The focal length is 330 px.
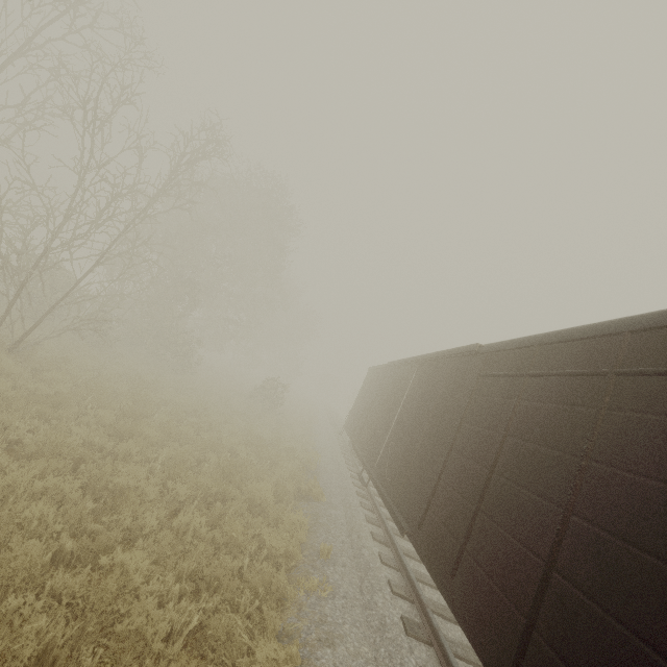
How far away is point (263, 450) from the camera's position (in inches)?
465

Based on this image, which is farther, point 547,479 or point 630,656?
point 547,479

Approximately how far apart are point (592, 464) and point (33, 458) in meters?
7.62

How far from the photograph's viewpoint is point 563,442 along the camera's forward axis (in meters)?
3.49

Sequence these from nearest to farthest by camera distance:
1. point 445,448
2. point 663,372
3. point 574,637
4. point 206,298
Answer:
point 574,637 < point 663,372 < point 445,448 < point 206,298

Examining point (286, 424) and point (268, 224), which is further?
point (268, 224)

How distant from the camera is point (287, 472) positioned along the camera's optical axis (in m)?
11.0

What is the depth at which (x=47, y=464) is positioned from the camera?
5297 mm

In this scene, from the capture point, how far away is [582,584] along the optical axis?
8.76 ft

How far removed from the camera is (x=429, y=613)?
5.52m

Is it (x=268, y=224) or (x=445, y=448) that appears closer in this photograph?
(x=445, y=448)

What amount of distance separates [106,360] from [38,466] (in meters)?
11.9

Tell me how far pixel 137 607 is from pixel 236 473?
5.42m

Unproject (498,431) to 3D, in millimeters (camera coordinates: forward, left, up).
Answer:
(4637, -2297, -1369)

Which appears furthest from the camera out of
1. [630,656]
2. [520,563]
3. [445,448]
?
[445,448]

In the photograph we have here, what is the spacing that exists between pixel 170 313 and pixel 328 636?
19.2 m

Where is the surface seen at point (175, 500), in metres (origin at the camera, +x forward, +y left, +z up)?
(6.66, 3.15, -3.34)

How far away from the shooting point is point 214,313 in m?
32.0

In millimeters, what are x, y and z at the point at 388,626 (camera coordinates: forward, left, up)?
(5113, -839, -4498)

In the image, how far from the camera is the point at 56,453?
21.1 feet

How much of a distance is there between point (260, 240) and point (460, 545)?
26901 millimetres
